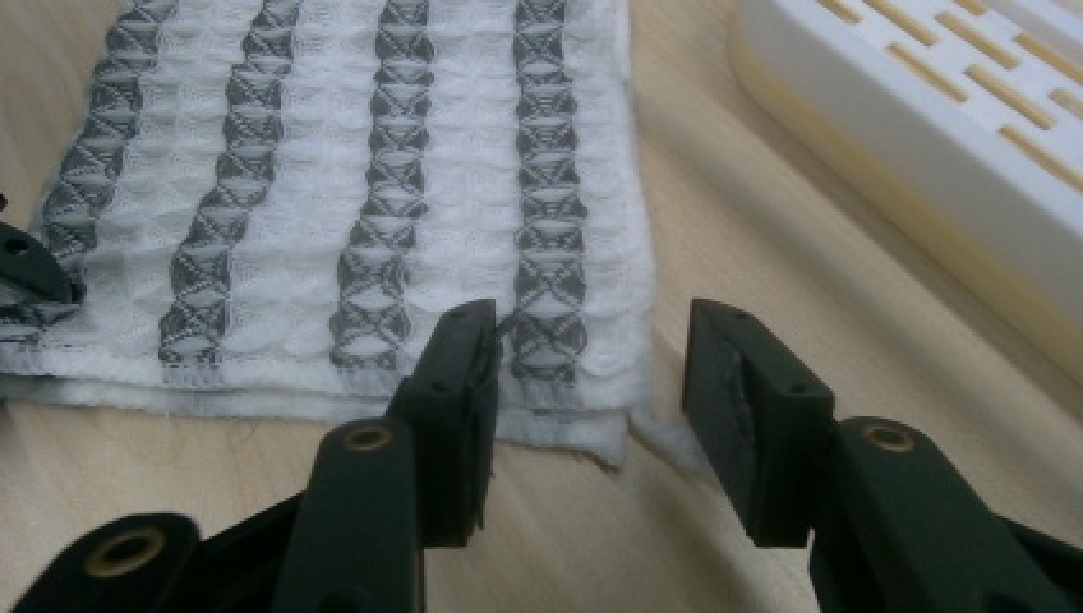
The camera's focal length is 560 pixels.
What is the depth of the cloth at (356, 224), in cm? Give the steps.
True span ≈ 13.6 cm
Edge pixels: (39, 217), (647, 231)
Span in the image = sqrt((647 - 39)^2 + (231 - 217)^2) = 608 px
Depth = focal length * true span / span in the image = 560 * 13.6 / 608 = 12.5 cm
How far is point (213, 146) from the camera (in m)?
0.132
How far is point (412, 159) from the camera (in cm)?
13.1
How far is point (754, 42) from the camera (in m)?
0.135
